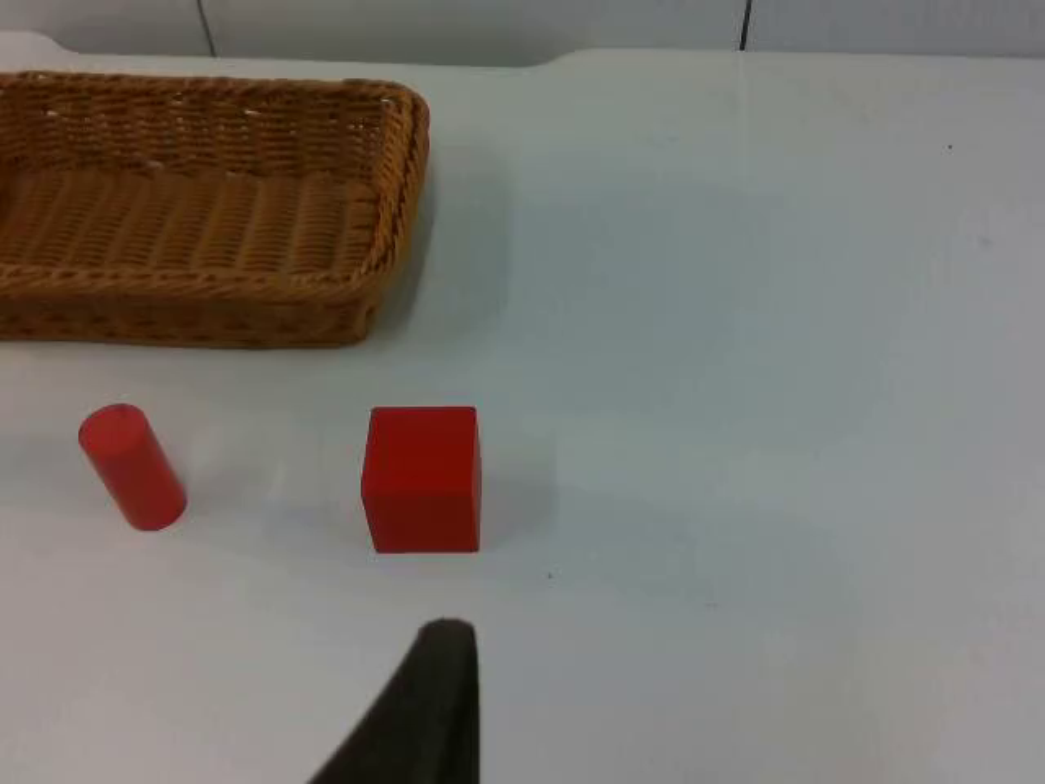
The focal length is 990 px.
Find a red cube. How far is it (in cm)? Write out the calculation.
Pixel: (422, 469)
Edges: (419, 409), (422, 551)
Size in the image = √((422 - 419)² + (551 - 409)²) = 142 px
Real size ≈ 6.5 cm
Distance from the camera = focal length × real size / size in the image = 990 × 6.5 / 142 = 45.3 cm
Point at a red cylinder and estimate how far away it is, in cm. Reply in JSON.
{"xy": [118, 440], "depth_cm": 42.5}
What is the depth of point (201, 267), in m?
0.582
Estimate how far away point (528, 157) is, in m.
0.652
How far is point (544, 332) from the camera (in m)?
0.546
